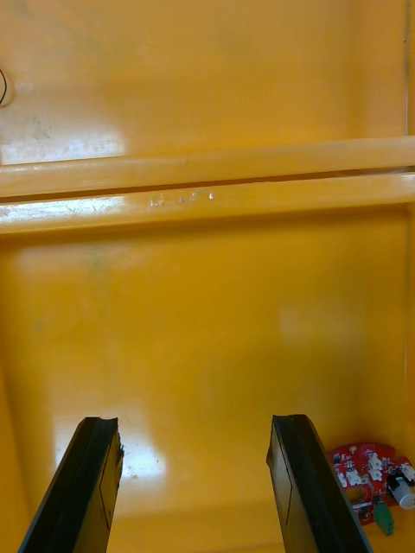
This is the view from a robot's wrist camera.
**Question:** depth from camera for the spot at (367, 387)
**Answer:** Approximately 25.9 centimeters

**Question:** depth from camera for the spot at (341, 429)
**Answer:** Approximately 26.3 centimeters

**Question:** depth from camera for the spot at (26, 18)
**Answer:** Approximately 20.9 centimeters

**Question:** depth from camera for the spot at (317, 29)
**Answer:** Approximately 21.8 centimeters

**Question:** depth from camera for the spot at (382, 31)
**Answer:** Approximately 22.0 centimeters

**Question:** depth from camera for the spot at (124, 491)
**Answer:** Approximately 26.2 centimeters

